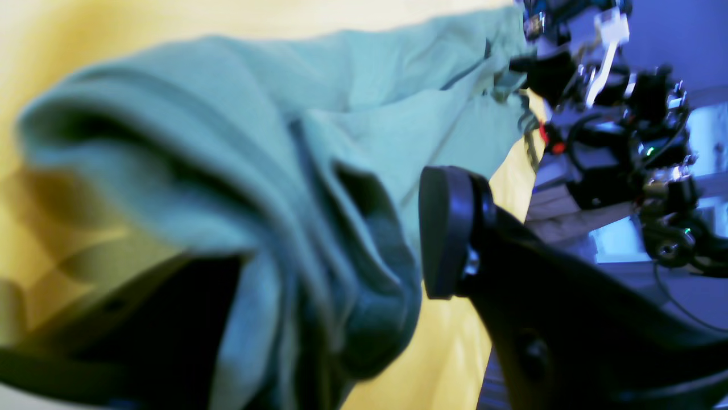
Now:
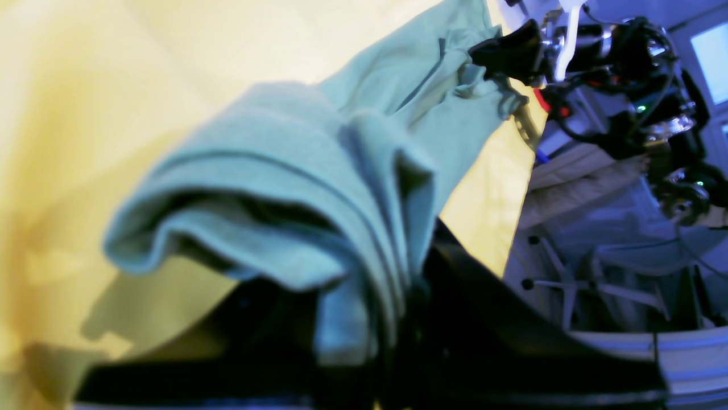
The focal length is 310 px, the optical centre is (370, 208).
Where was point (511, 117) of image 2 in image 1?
[523, 136]
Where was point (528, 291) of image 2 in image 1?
hidden
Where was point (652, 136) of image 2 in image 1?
[652, 179]
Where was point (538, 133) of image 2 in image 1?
[538, 160]
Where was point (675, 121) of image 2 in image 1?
[677, 168]
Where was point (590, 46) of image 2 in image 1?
[617, 83]
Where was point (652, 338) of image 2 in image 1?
hidden
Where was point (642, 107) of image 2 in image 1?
[651, 149]
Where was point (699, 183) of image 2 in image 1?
[687, 230]
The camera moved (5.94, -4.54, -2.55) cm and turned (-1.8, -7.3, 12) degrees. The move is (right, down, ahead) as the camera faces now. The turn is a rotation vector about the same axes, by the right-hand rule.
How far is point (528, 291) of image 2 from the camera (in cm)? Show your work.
Match in image 1: hidden, so can't triangulate
Estimated depth ~ 208.9 cm
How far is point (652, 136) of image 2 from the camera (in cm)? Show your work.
Match in image 1: (652, 179)
Lens distortion: small
With the camera's turn undone = (652, 179) rotated by (1.8, 7.3, -12) degrees = (720, 93)
Shift in x = 720 - 652 = 68 px
Pixels from centre = 720 - 370 = 350 px
Depth = (focal length * move right - pixels from centre * move ahead) / shift = (310 * 5.94 - 350 * (-2.55)) / 68 = (1841.4 - (-892.5)) / 68 = 2733.9 / 68 = 40.2 cm
